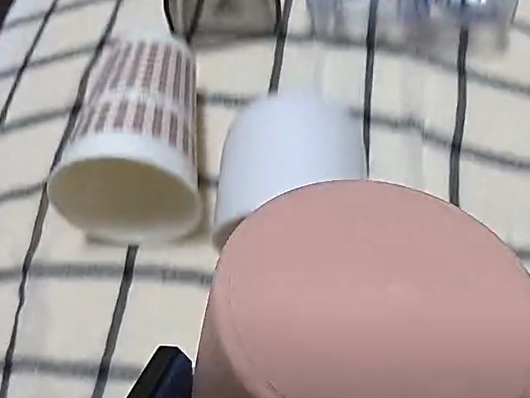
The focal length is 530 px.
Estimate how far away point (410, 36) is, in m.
0.318
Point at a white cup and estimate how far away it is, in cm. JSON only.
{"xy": [291, 139], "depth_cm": 21.4}
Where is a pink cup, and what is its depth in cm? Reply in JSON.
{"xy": [372, 359], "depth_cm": 7.6}
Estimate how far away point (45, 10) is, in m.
0.333
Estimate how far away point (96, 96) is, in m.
0.229
